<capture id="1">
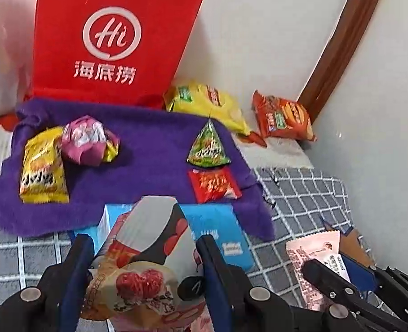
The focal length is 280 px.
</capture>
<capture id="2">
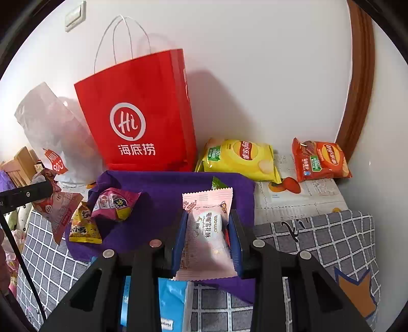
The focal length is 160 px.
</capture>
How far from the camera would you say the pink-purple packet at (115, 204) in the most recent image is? 23.8 centimeters.
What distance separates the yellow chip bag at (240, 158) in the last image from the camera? 33.9 centimeters.
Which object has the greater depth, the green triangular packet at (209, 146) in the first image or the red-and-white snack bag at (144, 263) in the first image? The green triangular packet.
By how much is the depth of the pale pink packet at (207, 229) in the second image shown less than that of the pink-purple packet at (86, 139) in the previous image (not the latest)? 19.1 centimeters.
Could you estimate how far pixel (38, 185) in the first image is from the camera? 25.3 centimeters.
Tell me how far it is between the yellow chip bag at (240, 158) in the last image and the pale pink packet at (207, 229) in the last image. 25.5 centimeters.
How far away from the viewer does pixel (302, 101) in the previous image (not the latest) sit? 76.8 centimeters.
